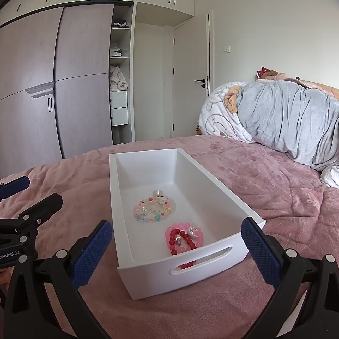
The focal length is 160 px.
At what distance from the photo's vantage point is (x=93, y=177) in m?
0.434

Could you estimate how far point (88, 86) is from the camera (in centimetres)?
133.3

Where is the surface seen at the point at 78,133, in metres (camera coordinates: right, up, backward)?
(-0.960, 0.380, -1.454)

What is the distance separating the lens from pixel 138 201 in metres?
0.370

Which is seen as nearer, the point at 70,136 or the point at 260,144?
the point at 260,144

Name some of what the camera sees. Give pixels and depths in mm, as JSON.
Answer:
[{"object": "white box", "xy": [147, 278], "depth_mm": 138}, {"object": "bunched grey duvet", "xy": [307, 125], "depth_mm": 513}, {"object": "white bin", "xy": [232, 200], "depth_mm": 222}]

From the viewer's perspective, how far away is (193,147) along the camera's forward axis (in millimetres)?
663

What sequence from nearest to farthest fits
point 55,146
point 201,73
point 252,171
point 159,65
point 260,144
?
1. point 252,171
2. point 260,144
3. point 55,146
4. point 201,73
5. point 159,65

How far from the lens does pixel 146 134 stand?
253.8cm

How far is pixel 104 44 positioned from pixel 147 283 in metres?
1.918

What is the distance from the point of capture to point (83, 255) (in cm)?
6.5

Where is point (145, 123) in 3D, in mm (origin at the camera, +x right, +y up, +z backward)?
(-392, 718, -2443)

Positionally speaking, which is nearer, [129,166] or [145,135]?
[129,166]

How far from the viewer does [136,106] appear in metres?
2.232

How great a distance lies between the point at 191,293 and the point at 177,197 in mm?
241

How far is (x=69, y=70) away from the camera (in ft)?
3.753

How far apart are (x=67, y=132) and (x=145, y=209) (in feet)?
4.983

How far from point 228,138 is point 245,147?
0.473 feet
